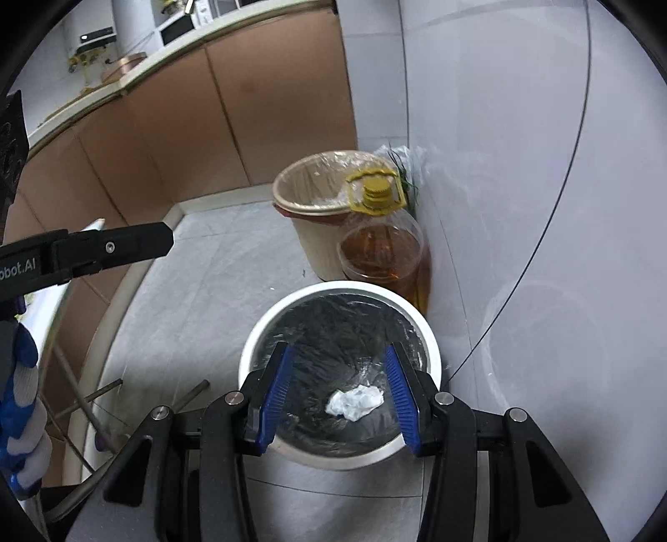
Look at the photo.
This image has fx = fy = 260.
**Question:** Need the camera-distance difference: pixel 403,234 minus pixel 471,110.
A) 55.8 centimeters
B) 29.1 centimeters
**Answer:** B

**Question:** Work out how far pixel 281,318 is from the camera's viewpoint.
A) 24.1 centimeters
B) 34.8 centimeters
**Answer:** B

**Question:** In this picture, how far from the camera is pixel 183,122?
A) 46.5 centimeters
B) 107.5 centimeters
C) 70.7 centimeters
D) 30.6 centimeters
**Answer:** C

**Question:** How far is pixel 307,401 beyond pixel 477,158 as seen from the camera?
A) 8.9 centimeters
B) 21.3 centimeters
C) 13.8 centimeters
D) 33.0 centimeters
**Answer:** B

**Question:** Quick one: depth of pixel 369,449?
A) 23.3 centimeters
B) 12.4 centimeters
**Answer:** A

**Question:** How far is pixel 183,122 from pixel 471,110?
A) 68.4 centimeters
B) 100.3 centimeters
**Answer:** B

